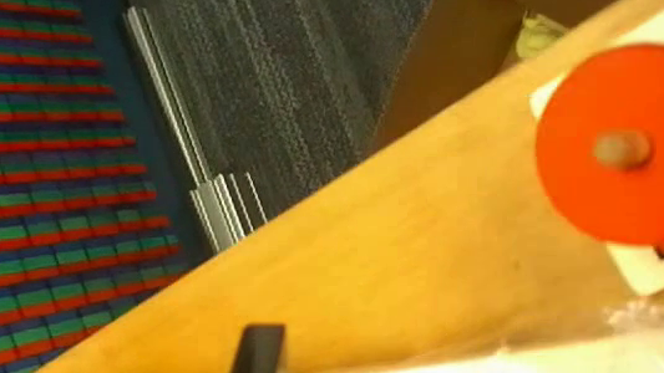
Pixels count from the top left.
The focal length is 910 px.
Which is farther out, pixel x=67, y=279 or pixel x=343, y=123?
pixel x=343, y=123

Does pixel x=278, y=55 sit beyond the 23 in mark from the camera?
yes

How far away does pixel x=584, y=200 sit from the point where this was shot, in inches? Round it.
6 in

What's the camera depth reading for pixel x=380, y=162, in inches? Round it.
10 in

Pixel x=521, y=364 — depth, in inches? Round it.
8 in

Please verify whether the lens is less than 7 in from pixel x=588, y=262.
no

